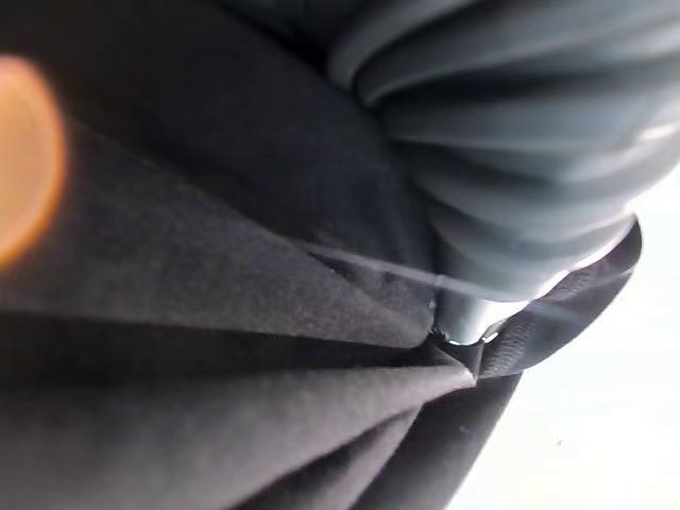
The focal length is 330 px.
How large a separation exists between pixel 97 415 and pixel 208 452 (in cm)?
1.1

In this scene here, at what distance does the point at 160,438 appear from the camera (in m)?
0.033

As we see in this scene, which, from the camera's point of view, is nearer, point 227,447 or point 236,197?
point 227,447

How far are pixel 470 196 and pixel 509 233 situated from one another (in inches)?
0.41

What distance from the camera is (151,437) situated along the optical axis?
1.27 inches

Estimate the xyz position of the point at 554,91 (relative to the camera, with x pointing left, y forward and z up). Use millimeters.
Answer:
(-25, 40, 22)

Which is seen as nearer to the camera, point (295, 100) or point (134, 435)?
point (134, 435)

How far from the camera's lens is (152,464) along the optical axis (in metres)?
0.031

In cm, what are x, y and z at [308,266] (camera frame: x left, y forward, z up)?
(0.6, 5.3, 0.1)

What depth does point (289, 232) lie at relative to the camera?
0.181 feet

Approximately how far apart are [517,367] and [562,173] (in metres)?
0.085

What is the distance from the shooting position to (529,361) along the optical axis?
0.113 meters

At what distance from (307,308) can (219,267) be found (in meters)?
0.015

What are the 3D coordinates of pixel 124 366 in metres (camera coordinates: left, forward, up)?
(0.023, 0.034, -0.009)

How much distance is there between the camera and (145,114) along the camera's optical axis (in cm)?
4.6

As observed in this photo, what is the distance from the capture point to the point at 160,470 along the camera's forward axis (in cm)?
3.2

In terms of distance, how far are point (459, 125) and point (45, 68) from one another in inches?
2.04

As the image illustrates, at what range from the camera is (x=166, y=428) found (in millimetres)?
33

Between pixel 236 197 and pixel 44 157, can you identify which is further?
pixel 236 197

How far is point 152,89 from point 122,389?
38 millimetres

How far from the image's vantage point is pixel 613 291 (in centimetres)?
9.7
